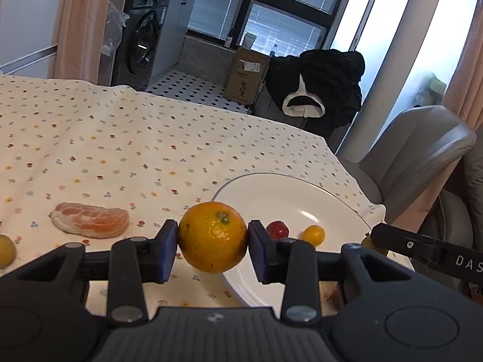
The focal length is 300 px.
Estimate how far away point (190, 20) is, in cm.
266.9
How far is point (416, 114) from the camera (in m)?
1.016
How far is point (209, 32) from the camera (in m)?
2.703
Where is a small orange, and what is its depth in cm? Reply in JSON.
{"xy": [211, 236], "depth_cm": 13.1}
